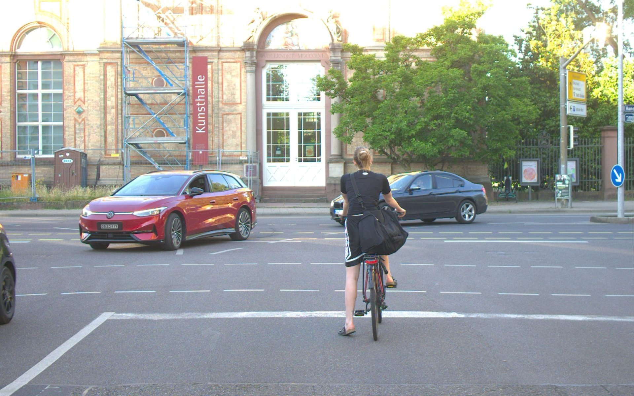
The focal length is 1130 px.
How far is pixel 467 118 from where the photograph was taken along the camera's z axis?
43061 millimetres

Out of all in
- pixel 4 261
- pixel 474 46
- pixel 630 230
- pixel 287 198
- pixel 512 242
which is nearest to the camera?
pixel 4 261

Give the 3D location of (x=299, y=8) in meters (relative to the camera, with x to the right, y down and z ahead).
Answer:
(-0.63, -7.69, 47.09)

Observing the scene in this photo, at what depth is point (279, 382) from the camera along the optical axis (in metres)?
8.24

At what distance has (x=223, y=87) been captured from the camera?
1874 inches

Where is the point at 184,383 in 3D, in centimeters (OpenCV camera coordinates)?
(-94, 136, 814)

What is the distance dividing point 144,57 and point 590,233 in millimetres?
25934

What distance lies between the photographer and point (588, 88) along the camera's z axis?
42.8m

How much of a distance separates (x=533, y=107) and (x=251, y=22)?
1257 cm

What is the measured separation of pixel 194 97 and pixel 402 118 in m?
9.75

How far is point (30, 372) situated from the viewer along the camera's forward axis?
28.7 ft

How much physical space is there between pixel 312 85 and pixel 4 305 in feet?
122

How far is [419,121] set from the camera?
42.5m

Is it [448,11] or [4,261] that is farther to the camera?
[448,11]

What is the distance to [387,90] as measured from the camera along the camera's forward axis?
44.7 meters

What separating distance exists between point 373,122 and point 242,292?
96.4ft

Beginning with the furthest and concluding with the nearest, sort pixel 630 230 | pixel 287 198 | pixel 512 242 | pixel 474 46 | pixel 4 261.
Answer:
pixel 287 198
pixel 474 46
pixel 630 230
pixel 512 242
pixel 4 261

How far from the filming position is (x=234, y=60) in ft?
156

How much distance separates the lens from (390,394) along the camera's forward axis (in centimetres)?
788

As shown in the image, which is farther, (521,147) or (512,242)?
(521,147)

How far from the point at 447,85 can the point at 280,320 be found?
1259 inches

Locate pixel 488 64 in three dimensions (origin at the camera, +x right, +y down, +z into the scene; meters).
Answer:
(6.95, -5.14, 45.24)

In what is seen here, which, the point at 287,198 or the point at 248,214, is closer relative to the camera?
the point at 248,214
